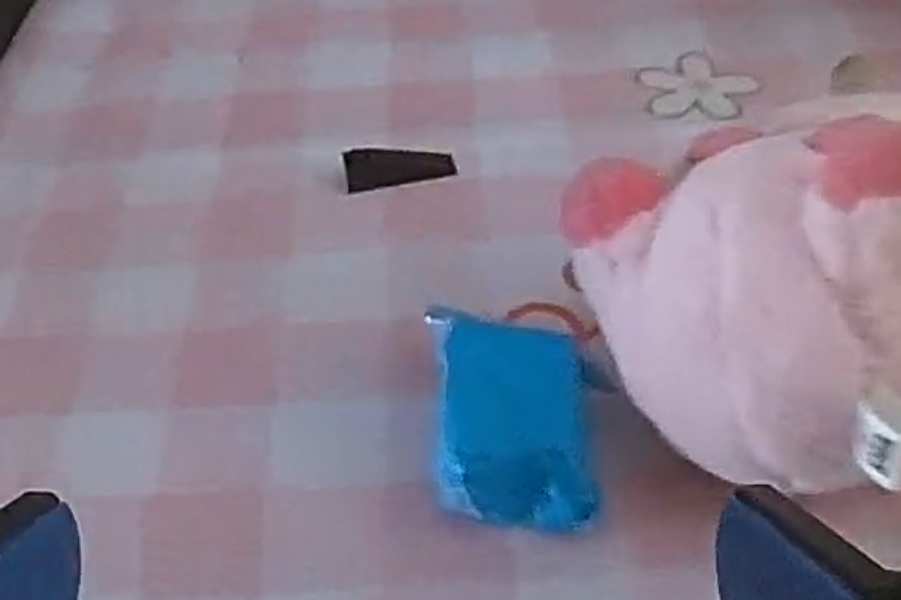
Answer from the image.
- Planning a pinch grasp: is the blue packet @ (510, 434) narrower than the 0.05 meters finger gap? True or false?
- true
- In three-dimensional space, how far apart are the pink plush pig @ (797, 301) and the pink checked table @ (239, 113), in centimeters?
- Somewhere around 22.1 centimeters.
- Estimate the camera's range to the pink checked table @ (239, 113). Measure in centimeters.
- It's roughly 38.0 centimeters from the lens.
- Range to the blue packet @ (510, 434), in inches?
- 9.5 inches from the camera.
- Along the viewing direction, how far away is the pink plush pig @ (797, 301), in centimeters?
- Depth: 20.4 centimeters.
